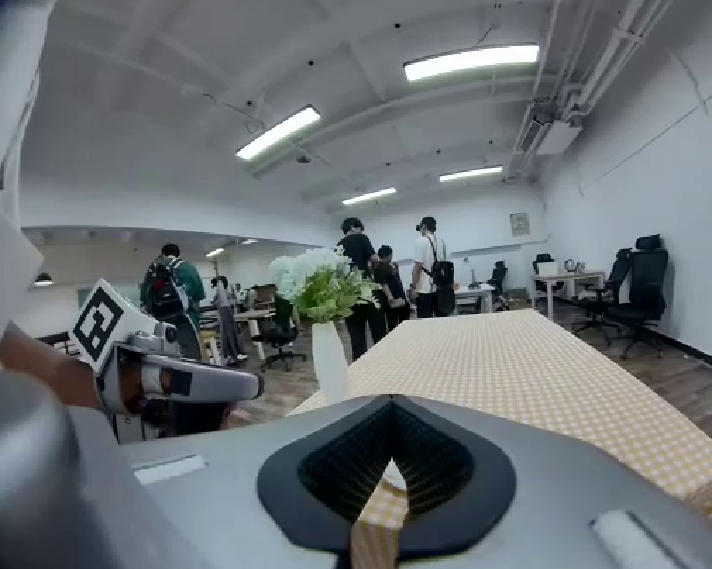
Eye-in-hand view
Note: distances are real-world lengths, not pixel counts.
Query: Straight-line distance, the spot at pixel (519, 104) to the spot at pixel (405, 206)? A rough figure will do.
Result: about 339 centimetres
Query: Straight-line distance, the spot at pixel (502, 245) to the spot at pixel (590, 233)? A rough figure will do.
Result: about 213 centimetres
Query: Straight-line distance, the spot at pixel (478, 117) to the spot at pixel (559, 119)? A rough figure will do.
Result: about 124 centimetres
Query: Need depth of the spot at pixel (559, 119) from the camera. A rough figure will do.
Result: about 156 centimetres
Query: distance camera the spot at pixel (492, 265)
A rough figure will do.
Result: about 434 centimetres
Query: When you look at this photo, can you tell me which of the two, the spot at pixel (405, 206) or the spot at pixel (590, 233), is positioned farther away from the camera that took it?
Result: the spot at pixel (405, 206)
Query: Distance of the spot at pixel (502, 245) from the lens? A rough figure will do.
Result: about 415 centimetres
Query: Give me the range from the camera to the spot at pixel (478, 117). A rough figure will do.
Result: about 247 centimetres
